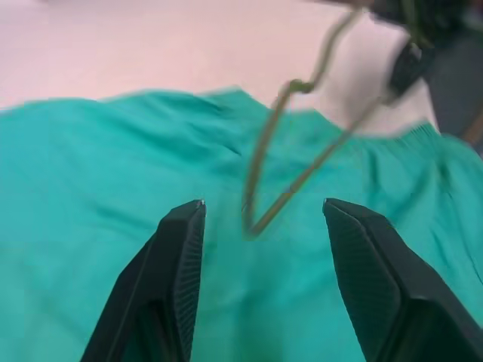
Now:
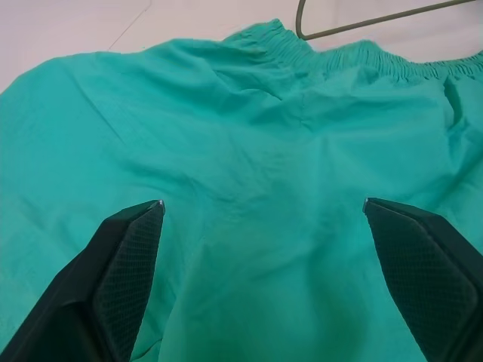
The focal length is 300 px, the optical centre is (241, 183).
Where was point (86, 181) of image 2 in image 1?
[58, 216]
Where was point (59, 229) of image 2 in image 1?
[26, 260]
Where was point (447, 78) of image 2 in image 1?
[373, 151]
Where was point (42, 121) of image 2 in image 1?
[20, 157]
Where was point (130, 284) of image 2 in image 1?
on the gripper
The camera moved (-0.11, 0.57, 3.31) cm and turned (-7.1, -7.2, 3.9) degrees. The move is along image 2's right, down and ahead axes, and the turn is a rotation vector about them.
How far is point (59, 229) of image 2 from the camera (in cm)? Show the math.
In image 1: (26, 260)
Lens distortion: small
Without the rotation = (26, 260) rotated by (7.1, 7.2, -3.9) degrees = (87, 229)
Shift in x = 87 - 59 = 28 px
Pixels from centre = 87 - 241 = -154 px
Depth = (focal length * move right - pixels from centre * move ahead) / shift = (300 * (-0.11) - (-154) * 3.31) / 28 = (-33 - (-509.74)) / 28 = 476.74 / 28 = 17.0 cm
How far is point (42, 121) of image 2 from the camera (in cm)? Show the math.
In image 1: (20, 157)
Lens distortion: small
Without the rotation = (20, 157) rotated by (7.1, 7.2, -3.9) degrees = (68, 136)
Shift in x = 68 - 42 = 26 px
Pixels from centre = 68 - 241 = -173 px
Depth = (focal length * move right - pixels from centre * move ahead) / shift = (300 * (-0.11) - (-173) * 3.31) / 26 = (-33 - (-572.63)) / 26 = 539.63 / 26 = 20.8 cm
